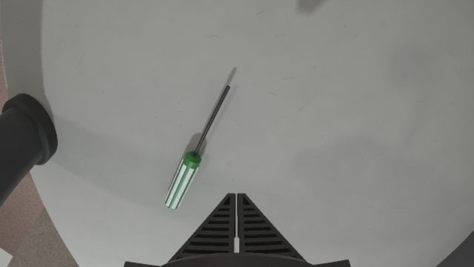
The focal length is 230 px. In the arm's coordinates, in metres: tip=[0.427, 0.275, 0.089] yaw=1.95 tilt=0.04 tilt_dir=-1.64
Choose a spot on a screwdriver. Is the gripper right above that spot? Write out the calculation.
Screwdriver: pixel (189, 165)
Spot straight below the gripper: (239, 133)
Error right in the image ≈ -0.044 m
Error up in the image ≈ -0.024 m
Image right, in the arm's axes = (cos(yaw), sin(yaw)) = (cos(1.95), sin(1.95)) = (-0.370, 0.929)
Image up, in the arm's axes = (-sin(yaw), cos(yaw)) = (-0.929, -0.370)
Move = error right × image right + error up × image up = -0.044 × (-0.370, 0.929) + (-0.024) × (-0.929, -0.370) = (0.039, -0.032) m
Goal = tip + move = (0.427, 0.275) + (0.039, -0.032) = (0.466, 0.243) m
Length of the move = √(0.039² + (-0.032)²) = 0.050 m
Lined up (within 0.02 m)? 0.050 ≥ 0.02, so no
